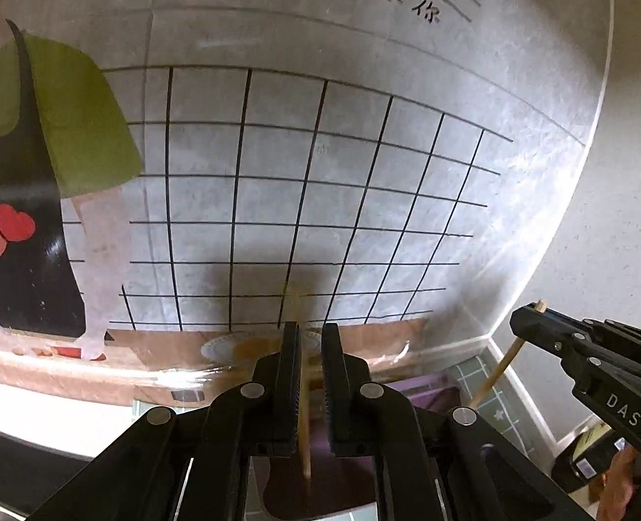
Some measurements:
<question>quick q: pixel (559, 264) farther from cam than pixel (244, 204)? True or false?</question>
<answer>true</answer>
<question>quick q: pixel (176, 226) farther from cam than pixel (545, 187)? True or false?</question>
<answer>false</answer>
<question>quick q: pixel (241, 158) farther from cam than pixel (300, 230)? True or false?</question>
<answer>false</answer>
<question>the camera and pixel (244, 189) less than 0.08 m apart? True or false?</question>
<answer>false</answer>
